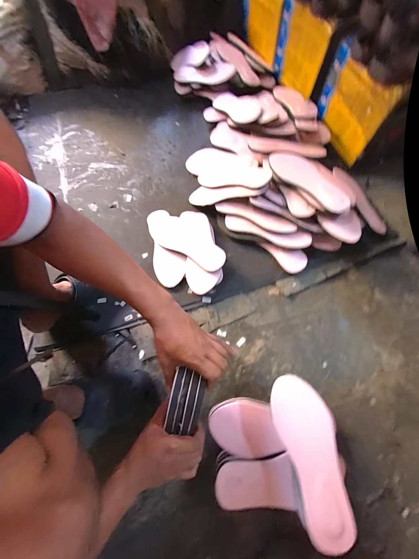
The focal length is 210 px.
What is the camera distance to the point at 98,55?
0.837 meters

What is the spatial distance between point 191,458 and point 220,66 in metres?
1.211

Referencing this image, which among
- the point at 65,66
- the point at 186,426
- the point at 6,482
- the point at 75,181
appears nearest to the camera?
the point at 6,482

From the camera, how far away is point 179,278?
1.874ft

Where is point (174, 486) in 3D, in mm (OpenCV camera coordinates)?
(-76, 450, 448)

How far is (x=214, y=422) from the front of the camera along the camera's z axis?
43.6cm

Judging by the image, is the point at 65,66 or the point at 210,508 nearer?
the point at 210,508

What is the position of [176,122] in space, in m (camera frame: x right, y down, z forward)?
(-0.129, -0.608, 0.801)

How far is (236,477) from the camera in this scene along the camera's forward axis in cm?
39.6

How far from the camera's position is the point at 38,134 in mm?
828

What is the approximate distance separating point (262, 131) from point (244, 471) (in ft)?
2.944

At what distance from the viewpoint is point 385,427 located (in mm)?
482

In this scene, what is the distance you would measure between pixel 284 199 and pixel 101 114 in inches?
33.66

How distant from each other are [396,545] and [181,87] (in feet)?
4.703

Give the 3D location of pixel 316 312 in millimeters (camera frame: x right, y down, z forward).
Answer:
(294, 91, 564)

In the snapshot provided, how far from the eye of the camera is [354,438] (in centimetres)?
47.7

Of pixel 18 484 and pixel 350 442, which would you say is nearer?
pixel 18 484

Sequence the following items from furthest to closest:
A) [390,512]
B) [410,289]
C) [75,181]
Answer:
[75,181] > [410,289] > [390,512]

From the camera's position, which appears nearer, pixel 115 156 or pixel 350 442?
pixel 350 442

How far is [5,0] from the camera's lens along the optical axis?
2.496 feet

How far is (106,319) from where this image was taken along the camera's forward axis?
0.559 meters

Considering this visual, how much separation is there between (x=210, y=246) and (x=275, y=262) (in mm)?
195

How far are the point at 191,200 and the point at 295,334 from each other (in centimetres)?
50.4
